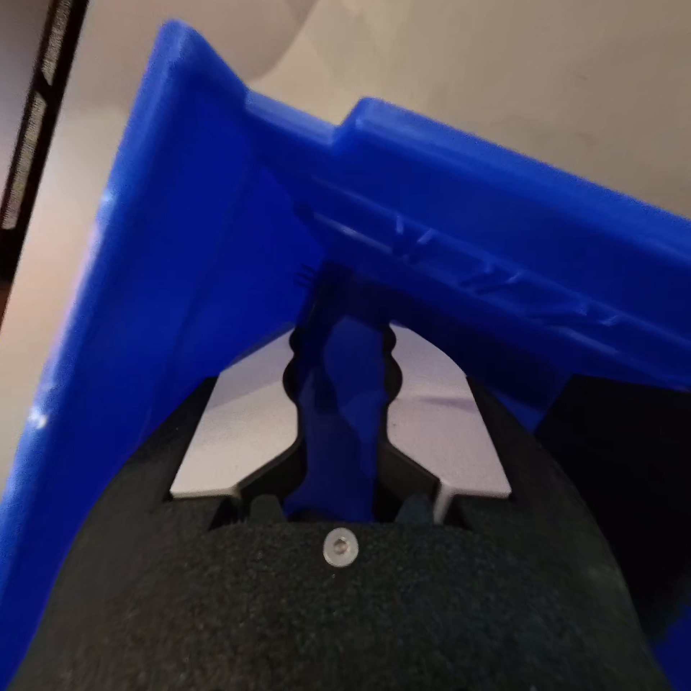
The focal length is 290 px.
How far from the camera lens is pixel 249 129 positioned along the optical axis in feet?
0.208

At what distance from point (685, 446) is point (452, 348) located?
81 mm

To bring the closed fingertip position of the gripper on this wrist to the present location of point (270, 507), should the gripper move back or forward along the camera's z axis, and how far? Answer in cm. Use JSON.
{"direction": "back", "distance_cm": 8.6}

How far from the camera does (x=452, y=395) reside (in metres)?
0.086

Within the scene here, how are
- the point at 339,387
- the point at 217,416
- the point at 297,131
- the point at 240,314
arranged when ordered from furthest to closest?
the point at 339,387, the point at 240,314, the point at 217,416, the point at 297,131

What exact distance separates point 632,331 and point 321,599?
0.299 feet

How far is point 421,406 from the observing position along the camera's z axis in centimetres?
8.2

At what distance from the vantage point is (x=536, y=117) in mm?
131

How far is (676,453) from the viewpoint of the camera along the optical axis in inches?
3.24

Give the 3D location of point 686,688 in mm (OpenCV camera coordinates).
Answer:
(78, 79, 66)

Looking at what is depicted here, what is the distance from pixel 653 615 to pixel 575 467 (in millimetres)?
46

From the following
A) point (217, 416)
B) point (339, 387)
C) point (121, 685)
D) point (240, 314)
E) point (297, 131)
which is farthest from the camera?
point (339, 387)

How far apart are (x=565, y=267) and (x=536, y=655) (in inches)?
2.53

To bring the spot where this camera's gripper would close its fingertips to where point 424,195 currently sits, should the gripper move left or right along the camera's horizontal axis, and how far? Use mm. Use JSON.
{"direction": "right", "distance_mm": 17}

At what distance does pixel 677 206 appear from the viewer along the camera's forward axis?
12.8 cm

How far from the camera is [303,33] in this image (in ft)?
0.457

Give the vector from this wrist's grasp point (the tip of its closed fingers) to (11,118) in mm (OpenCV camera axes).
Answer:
(-186, -117, 19)

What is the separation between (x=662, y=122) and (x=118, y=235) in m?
0.207

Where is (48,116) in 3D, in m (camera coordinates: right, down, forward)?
(-0.167, -0.128, 0.162)

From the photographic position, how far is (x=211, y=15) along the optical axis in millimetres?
144

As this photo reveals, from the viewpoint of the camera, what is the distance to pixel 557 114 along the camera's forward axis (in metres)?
0.130

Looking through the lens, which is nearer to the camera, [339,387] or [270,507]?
[270,507]

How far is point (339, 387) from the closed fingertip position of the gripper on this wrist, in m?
0.034

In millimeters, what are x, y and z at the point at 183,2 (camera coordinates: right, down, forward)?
(-81, -171, 145)

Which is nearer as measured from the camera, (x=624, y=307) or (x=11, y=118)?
(x=624, y=307)

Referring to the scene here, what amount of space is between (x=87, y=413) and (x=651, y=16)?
24.7cm

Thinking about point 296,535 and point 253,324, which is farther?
point 253,324
